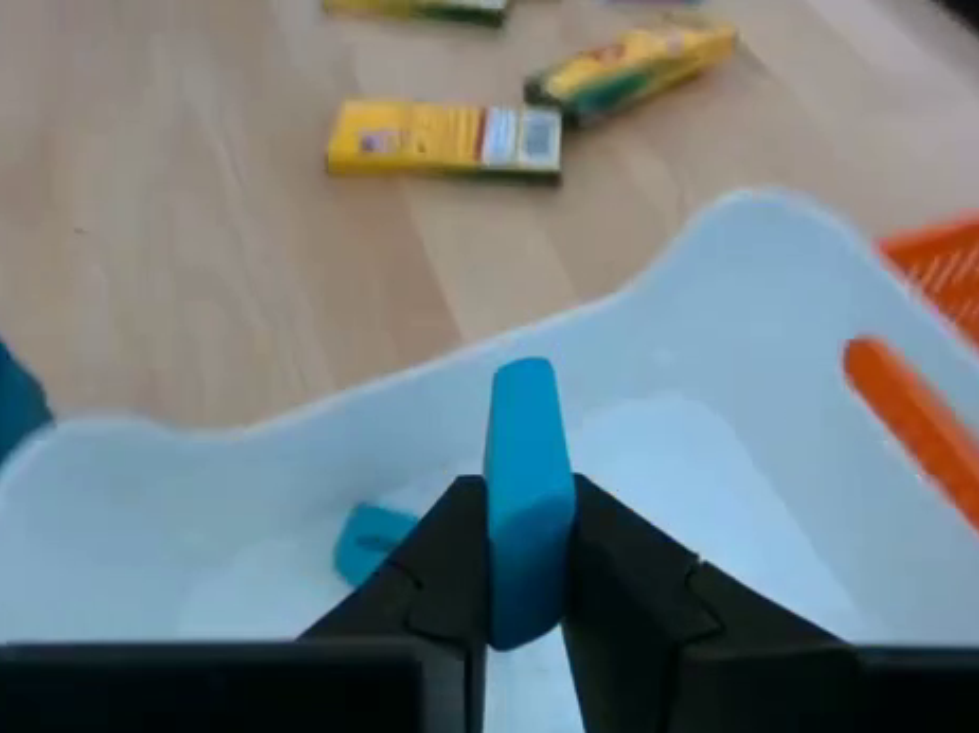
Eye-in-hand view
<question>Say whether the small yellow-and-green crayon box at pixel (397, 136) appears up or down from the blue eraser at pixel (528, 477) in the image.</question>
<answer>up</answer>
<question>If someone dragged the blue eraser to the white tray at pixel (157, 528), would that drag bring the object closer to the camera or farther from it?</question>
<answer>farther</answer>
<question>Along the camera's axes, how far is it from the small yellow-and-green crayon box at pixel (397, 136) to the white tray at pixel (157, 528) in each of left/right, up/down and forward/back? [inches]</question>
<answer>1.9 to the left, 5.4 down, 4.8 back</answer>
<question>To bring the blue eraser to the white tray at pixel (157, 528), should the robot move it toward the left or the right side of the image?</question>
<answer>left</answer>
